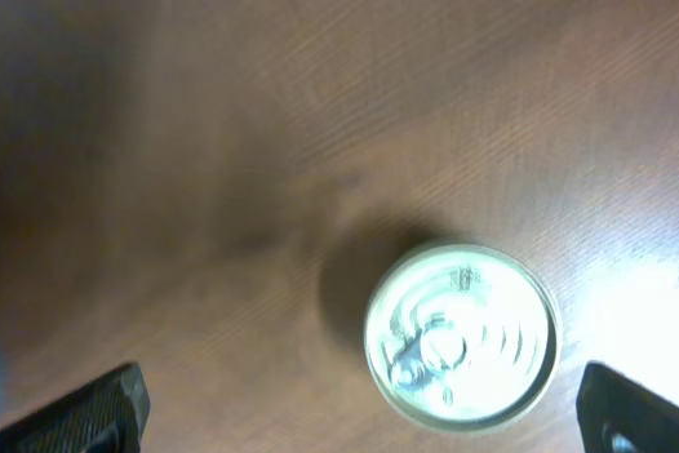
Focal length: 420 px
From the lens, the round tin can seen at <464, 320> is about 16.7 centimeters away.
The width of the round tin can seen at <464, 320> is 7.6 centimeters.
